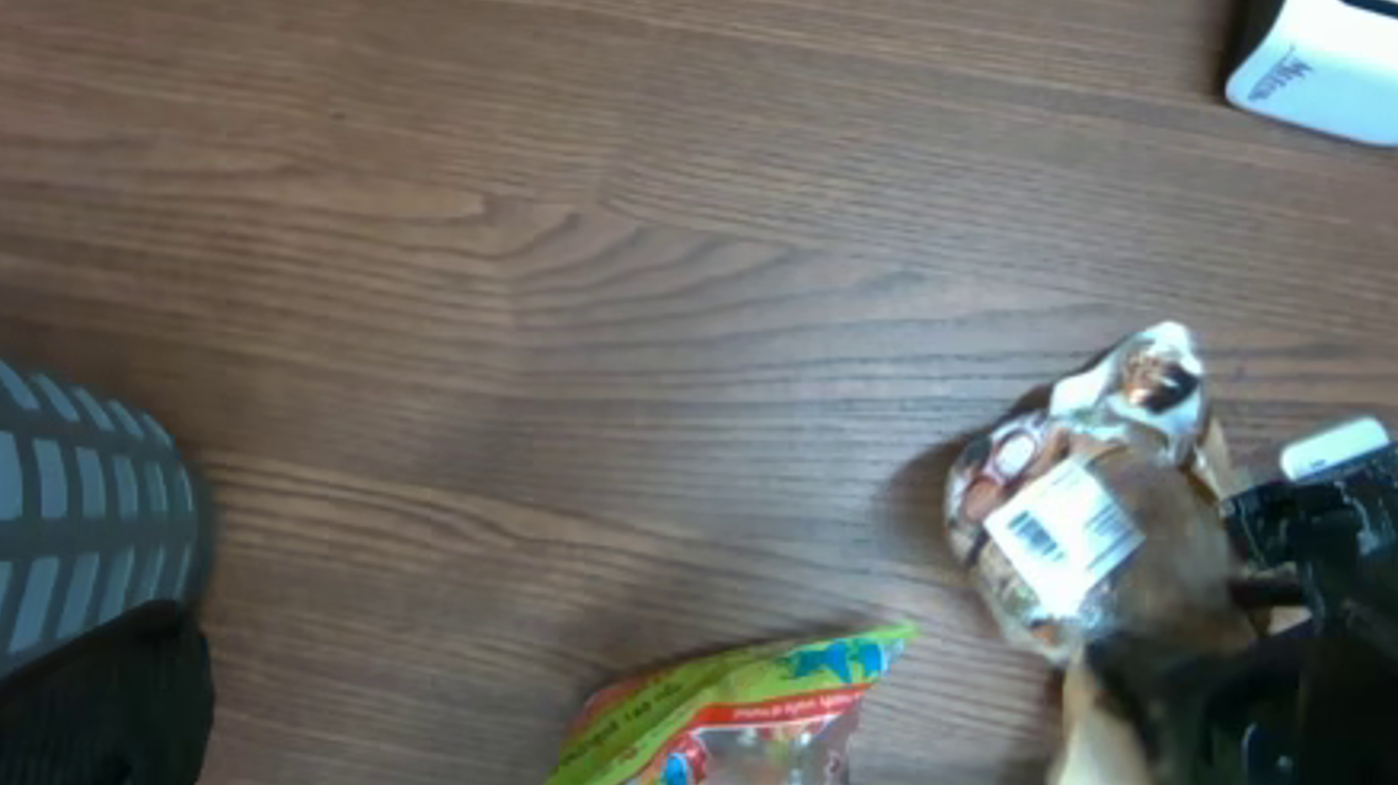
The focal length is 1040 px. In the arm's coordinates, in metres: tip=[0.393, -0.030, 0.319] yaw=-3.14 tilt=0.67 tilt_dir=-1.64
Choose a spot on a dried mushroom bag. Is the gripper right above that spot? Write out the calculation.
Dried mushroom bag: at (1096, 480)
Where the gripper would land: (692, 549)
Offset right in the image ≈ 0.148 m
Offset up in the image ≈ 0.028 m
Image right, in the arm's axes = (cos(yaw), sin(yaw)) = (cos(-3.14), sin(-3.14)) = (-1.000, -0.002)
Image up, in the arm's axes = (-sin(yaw), cos(yaw)) = (0.002, -1.000)
Move = offset right × image right + offset up × image up = 0.148 × (-1.000, -0.002) + 0.028 × (0.002, -1.000) = (-0.148, -0.028) m
Target = tip + move = (0.393, -0.030) + (-0.148, -0.028) = (0.245, -0.058) m
Length of the move = √((-0.148)² + (-0.028)²) = 0.151 m
Lined up (within 0.02 m)? 0.151 ≥ 0.02, so no
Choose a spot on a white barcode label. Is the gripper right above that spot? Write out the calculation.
White barcode label: at (1067, 534)
Where the gripper would land: (692, 549)
Offset right in the image ≈ 0.136 m
Offset up in the image ≈ 0.008 m
Image right, in the arm's axes = (cos(yaw), sin(yaw)) = (cos(-3.14), sin(-3.14)) = (-1.000, -0.002)
Image up, in the arm's axes = (-sin(yaw), cos(yaw)) = (0.002, -1.000)
Move = offset right × image right + offset up × image up = 0.136 × (-1.000, -0.002) + 0.008 × (0.002, -1.000) = (-0.136, -0.008) m
Target = tip + move = (0.393, -0.030) + (-0.136, -0.008) = (0.257, -0.038) m
Length of the move = √((-0.136)² + (-0.008)²) = 0.136 m
Lined up (within 0.02 m)? 0.136 ≥ 0.02, so no
